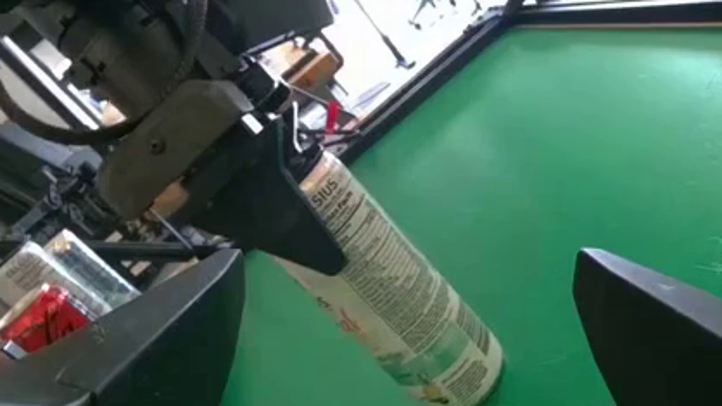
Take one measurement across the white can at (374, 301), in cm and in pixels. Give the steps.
True size ~ 5.5 cm
Opposite edges: (343, 329), (425, 258)
Apparent size = sqrt((425 - 343)**2 + (329 - 258)**2) = 108 px
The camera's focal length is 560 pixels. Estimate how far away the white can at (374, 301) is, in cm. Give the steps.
Depth = focal length * true size / apparent size = 560 * 5.5 / 108 = 28.5 cm
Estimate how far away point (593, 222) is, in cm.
36.9
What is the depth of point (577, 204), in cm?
39.4
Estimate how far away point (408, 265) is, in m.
0.281
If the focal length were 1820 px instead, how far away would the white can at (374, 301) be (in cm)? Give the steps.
Depth = focal length * true size / apparent size = 1820 * 5.5 / 108 = 92.7 cm
